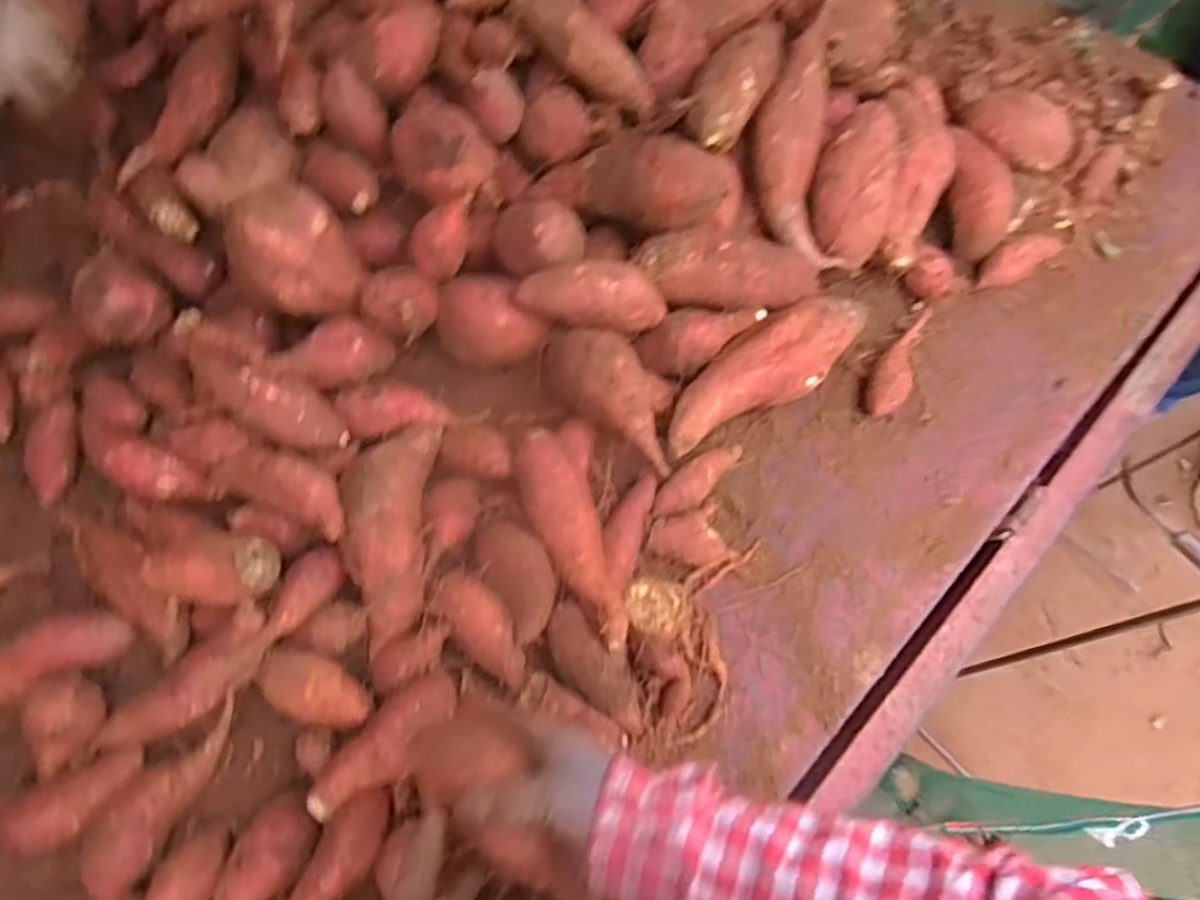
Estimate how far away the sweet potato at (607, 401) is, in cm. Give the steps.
Endpoints: (542, 375), (668, 464)
Actual size ≈ 14.5 cm
Size in the image = √((668 − 542)² + (464 − 375)²) = 154 px
Focal length ≈ 730 px
Depth = focal length × actual size ÷ size in the image = 730 × 14.5 ÷ 154 = 68.7 cm
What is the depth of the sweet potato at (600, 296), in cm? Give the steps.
Endpoints: (517, 284), (667, 307)
Actual size ≈ 14.0 cm
Size in the image = √((667 − 517)² + (307 − 284)²) = 152 px
Depth = focal length × actual size ÷ size in the image = 730 × 14.0 ÷ 152 = 67.2 cm
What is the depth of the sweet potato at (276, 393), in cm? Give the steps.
Endpoints: (188, 364), (349, 440)
Actual size ≈ 15.8 cm
Size in the image = √((349 − 188)² + (440 − 364)²) = 178 px
Depth = focal length × actual size ÷ size in the image = 730 × 15.8 ÷ 178 = 64.8 cm
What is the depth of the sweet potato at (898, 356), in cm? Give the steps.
Endpoints: (919, 308), (892, 413)
Actual size ≈ 11.2 cm
Size in the image = √((919 − 892)² + (413 − 308)²) = 108 px
Depth = focal length × actual size ÷ size in the image = 730 × 11.2 ÷ 108 = 75.7 cm
